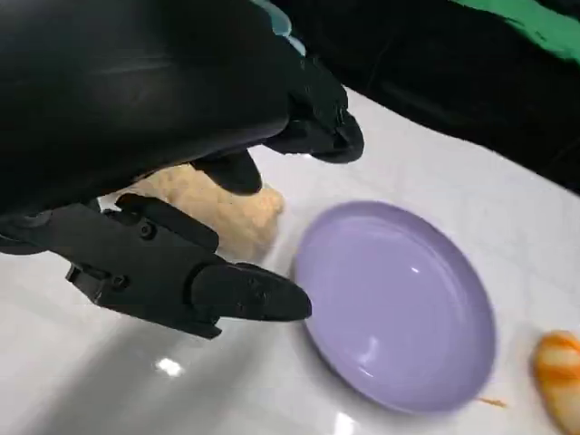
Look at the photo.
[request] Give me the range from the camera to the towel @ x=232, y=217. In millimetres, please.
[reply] 298 millimetres
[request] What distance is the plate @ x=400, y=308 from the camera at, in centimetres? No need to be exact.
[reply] 33 centimetres
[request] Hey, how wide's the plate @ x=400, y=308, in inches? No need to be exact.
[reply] 8 inches
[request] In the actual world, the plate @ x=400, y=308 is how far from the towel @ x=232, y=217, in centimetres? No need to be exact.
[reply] 18 centimetres
